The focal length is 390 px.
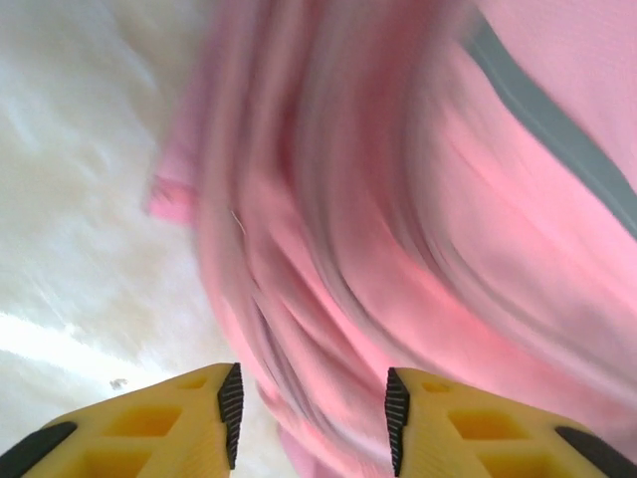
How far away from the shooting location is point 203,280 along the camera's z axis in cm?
18.4

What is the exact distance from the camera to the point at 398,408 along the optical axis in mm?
86

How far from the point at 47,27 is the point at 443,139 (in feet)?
0.524

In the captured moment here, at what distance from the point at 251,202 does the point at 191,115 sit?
44 mm

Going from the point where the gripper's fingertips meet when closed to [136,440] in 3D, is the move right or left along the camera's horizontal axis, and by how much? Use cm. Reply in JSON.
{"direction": "left", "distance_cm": 2.8}

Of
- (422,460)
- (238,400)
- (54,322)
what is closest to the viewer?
(422,460)

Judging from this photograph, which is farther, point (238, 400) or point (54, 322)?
point (54, 322)

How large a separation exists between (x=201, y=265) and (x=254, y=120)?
0.069 meters

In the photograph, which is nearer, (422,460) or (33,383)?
(422,460)

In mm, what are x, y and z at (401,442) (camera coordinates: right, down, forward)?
(20, 44, 85)

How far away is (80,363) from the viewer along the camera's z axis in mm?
168

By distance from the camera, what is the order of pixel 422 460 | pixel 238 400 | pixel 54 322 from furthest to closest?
1. pixel 54 322
2. pixel 238 400
3. pixel 422 460

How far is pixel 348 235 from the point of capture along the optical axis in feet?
0.605

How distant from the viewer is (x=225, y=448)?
0.276 ft

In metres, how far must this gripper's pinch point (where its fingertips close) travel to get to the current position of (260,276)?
0.095

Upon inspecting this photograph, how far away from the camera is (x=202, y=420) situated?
68 mm

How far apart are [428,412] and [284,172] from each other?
128 mm

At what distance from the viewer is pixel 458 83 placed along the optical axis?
0.567 feet

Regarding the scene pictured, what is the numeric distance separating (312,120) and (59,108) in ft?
0.317

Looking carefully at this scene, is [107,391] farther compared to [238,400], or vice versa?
[107,391]

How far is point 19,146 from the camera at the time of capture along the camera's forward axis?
137mm

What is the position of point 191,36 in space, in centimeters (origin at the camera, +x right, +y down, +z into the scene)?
(-4.7, -8.1, 15.2)

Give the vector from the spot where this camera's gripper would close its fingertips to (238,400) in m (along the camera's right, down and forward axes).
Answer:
(-0.019, 0.005, 0.002)

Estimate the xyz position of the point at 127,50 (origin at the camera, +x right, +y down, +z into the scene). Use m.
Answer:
(-0.068, -0.071, 0.144)

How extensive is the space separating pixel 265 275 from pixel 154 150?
0.235 feet

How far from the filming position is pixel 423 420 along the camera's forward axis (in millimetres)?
69

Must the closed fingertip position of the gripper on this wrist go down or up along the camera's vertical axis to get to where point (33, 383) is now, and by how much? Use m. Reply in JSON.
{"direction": "down", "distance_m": 0.025}
